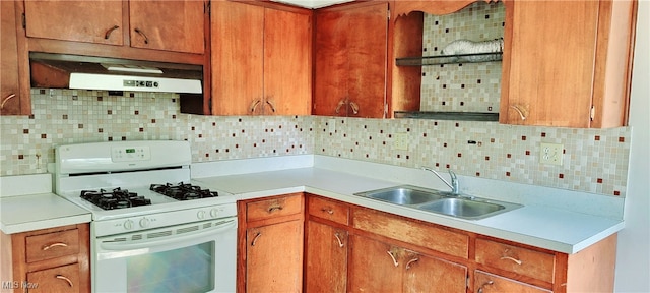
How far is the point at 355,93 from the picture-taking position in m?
2.94

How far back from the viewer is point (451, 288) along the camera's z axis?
217cm

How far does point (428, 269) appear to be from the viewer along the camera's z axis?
226cm

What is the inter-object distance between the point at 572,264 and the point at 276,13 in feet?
7.09

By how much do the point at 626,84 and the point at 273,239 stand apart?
1950 millimetres

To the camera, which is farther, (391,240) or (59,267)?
(391,240)

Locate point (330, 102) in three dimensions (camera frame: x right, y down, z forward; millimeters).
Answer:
(37, -291, 3121)

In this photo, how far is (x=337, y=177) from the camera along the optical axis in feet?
10.5

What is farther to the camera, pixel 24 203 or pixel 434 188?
pixel 434 188

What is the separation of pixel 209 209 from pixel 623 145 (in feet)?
6.54

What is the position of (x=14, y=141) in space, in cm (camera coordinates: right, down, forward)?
(-158, -2, 242)

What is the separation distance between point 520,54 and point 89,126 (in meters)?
2.26

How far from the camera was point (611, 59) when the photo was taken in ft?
6.33

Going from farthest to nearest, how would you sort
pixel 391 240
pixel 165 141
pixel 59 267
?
pixel 165 141 > pixel 391 240 > pixel 59 267

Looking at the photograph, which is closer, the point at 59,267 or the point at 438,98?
the point at 59,267

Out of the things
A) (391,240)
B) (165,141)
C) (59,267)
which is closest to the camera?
(59,267)

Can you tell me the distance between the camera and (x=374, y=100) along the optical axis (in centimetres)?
283

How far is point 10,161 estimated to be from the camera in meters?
2.41

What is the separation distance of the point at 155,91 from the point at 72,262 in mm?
914

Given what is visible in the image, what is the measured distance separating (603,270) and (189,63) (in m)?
2.31

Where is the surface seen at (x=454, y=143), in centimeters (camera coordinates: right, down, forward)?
(76, -1, 279)

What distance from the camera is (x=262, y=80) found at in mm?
2971

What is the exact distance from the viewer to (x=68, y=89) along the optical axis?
2447 mm
